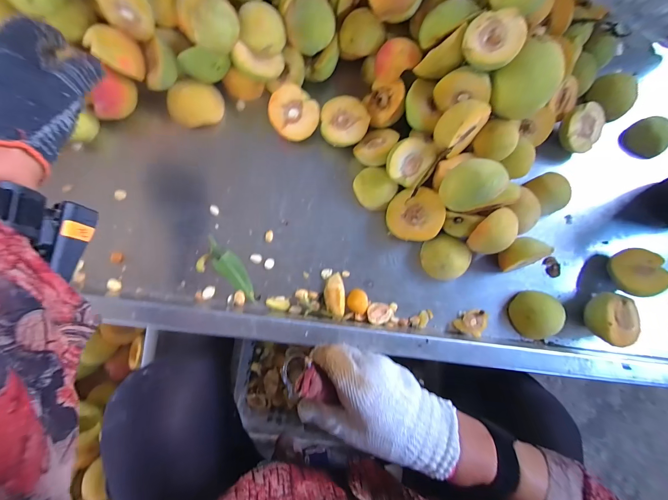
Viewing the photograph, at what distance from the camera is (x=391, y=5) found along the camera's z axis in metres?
0.363

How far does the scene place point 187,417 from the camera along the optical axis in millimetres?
329

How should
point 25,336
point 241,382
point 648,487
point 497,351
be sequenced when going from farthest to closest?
1. point 648,487
2. point 241,382
3. point 497,351
4. point 25,336

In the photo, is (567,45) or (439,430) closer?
(439,430)

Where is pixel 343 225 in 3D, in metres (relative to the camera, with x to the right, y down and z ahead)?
(0.013, -0.034, 0.423)

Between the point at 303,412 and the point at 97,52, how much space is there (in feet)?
1.472

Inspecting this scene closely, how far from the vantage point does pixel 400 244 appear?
0.421 meters

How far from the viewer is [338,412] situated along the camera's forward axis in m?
0.269

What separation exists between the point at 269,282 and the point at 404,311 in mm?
185

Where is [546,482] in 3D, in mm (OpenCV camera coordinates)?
(181, 199, 259)

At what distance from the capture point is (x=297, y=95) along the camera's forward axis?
0.396m

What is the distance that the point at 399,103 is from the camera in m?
0.401

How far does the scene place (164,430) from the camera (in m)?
0.310

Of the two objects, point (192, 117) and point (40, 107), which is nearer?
point (40, 107)

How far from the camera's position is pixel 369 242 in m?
0.424

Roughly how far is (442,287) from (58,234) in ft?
1.358

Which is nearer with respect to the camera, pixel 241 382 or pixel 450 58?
pixel 450 58

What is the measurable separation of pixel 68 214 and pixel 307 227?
24.7 centimetres

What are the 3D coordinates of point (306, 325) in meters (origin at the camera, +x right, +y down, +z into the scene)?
(-0.032, 0.086, 0.345)

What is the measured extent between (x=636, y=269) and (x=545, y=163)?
0.194 m

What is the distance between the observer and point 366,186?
1.359ft

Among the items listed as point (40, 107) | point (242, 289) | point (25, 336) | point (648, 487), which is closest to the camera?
point (25, 336)

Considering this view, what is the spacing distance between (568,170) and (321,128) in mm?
669
